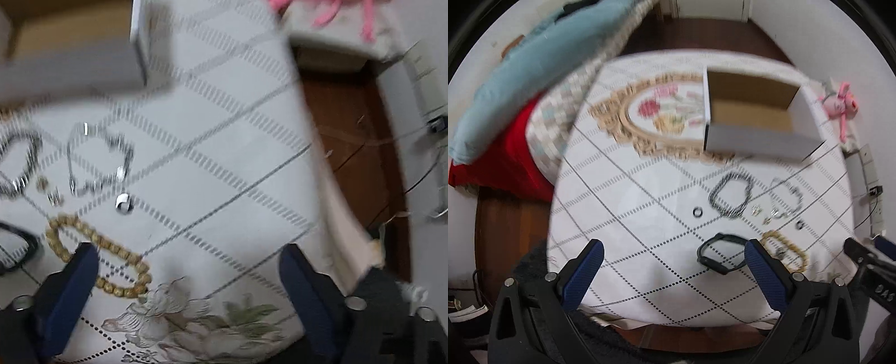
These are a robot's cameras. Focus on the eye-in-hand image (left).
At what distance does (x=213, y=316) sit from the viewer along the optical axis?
0.682 ft

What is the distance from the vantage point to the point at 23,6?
19.5 cm

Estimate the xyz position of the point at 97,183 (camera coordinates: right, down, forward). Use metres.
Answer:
(-0.105, 0.002, 0.212)

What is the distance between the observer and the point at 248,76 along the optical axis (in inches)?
9.59

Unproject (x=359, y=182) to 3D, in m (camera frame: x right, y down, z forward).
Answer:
(0.395, 0.003, 0.727)

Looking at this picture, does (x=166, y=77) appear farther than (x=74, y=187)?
Yes

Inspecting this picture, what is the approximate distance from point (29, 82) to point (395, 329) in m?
0.28

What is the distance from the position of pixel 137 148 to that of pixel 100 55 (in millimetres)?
83

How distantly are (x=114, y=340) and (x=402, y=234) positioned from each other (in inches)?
31.17

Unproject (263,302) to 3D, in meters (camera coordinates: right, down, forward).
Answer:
(0.035, 0.101, 0.215)

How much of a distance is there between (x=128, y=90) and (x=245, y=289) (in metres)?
0.20

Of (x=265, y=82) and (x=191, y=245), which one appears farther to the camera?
(x=265, y=82)

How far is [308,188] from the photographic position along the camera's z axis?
0.768 ft

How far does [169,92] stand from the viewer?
23.2 centimetres

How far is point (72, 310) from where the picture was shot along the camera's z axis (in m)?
0.08

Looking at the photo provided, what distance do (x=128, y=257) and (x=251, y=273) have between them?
10.2cm

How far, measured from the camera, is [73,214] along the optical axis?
0.20 meters

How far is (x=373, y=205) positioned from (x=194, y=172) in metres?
0.69

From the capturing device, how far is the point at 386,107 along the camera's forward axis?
0.69 m

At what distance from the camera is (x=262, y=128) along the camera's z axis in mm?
237
